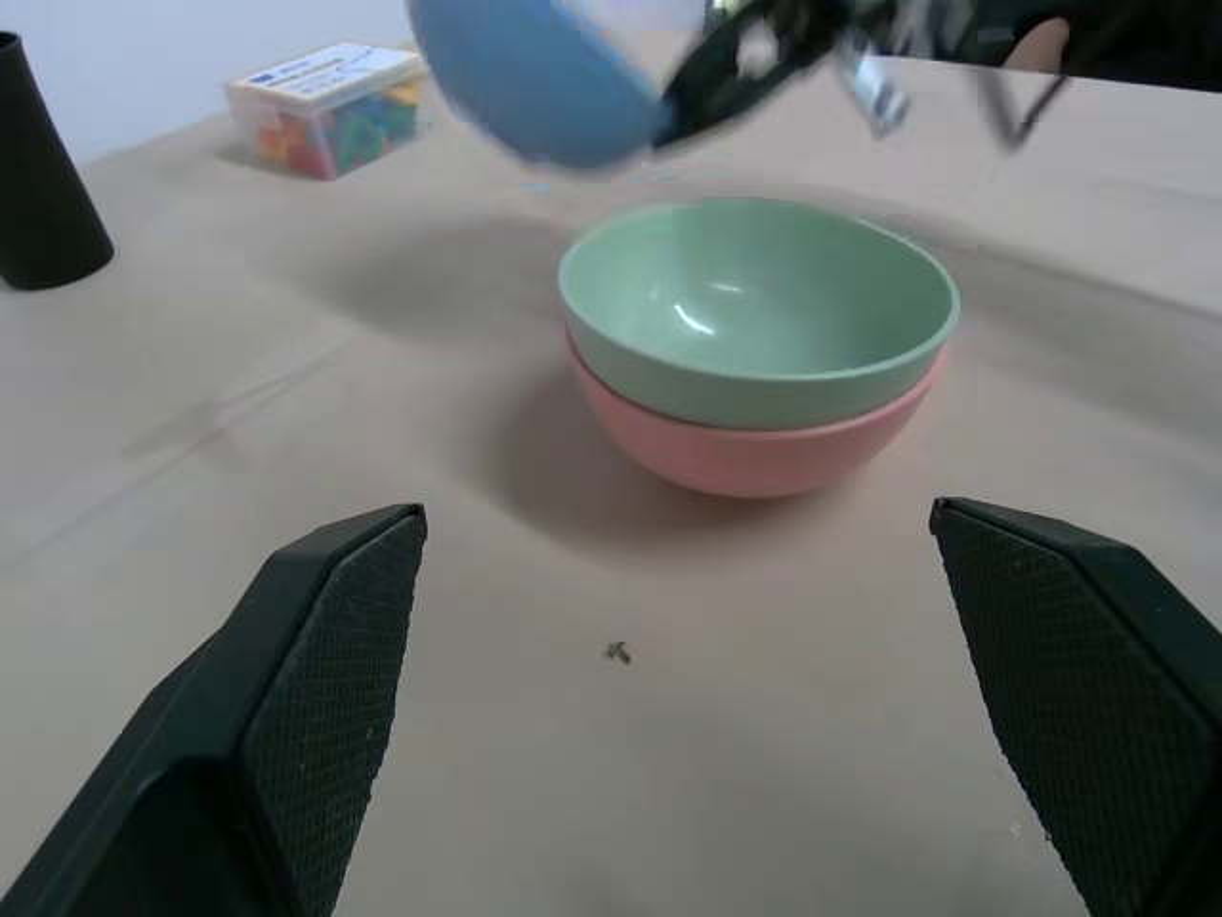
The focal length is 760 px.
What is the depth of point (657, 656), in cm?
23.7
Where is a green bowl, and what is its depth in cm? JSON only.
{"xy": [745, 314], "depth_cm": 33.6}
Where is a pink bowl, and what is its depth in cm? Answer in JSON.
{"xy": [732, 463], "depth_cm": 24.4}
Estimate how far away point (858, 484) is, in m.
0.28
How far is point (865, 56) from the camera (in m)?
0.33
